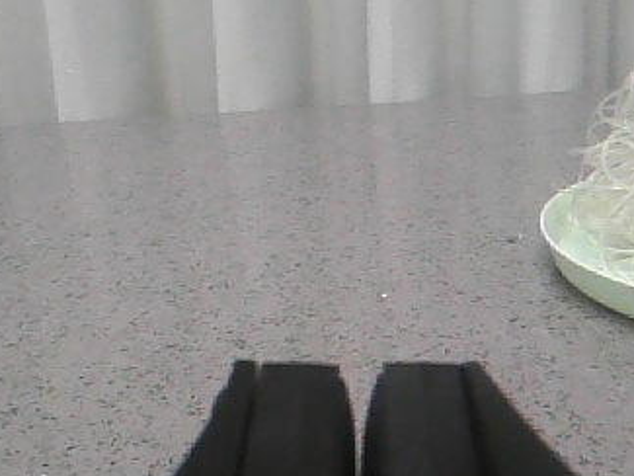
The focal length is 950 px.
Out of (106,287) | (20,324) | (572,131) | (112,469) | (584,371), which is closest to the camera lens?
(112,469)

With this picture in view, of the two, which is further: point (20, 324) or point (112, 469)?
point (20, 324)

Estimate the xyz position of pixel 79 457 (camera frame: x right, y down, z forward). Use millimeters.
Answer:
(-77, 71, 320)

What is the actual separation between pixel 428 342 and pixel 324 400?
0.276 metres

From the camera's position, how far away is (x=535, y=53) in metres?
0.784

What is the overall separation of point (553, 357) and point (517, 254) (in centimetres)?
10.6

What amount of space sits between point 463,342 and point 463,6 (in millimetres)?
494

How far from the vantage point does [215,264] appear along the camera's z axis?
0.472 m

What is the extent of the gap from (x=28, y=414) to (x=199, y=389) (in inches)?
2.37

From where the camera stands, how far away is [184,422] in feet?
1.099

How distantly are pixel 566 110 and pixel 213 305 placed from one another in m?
0.400

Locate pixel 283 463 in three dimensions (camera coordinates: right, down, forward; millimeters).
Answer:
(-3, 22, 93)

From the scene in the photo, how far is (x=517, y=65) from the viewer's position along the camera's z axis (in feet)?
2.609

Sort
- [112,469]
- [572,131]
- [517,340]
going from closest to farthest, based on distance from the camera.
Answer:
[112,469], [517,340], [572,131]

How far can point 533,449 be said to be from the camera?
9.2 centimetres

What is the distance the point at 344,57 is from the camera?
2.613ft

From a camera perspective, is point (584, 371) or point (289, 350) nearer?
point (584, 371)

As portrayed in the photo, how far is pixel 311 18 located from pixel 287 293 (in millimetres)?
413

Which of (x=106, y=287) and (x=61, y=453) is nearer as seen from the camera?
(x=61, y=453)

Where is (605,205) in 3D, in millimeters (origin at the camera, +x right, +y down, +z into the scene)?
(132, -15, 432)

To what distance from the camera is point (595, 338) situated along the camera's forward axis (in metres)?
0.367

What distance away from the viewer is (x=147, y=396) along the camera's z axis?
355 millimetres

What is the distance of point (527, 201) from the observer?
0.527m
